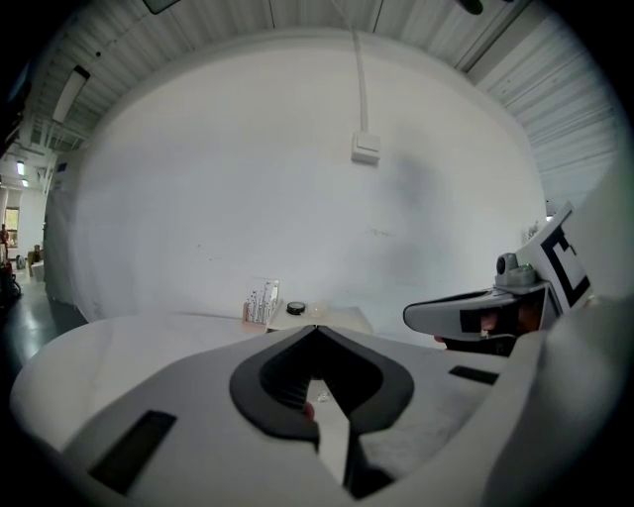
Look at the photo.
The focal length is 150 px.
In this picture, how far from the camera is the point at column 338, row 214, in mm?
around 428 mm
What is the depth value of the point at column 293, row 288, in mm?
around 434 mm
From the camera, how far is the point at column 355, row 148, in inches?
around 15.0 in
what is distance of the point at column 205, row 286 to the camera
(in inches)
around 16.9 in
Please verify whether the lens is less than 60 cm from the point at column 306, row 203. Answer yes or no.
yes
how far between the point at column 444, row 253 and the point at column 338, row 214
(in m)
around 0.406 m
